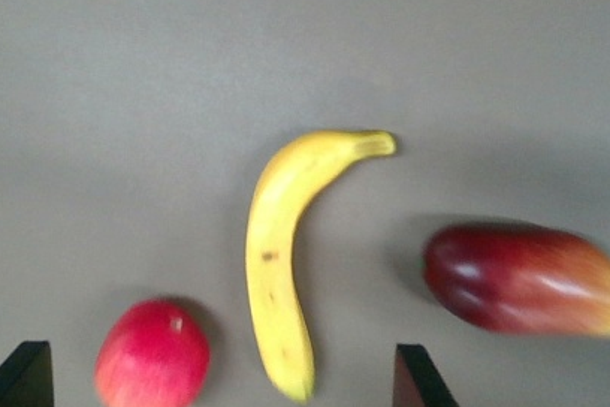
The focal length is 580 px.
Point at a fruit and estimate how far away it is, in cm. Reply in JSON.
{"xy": [153, 361], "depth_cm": 37.0}
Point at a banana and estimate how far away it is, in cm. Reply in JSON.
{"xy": [305, 166], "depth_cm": 37.1}
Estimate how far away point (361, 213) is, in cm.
39.8
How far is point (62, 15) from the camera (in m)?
0.434
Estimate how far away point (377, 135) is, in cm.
37.4
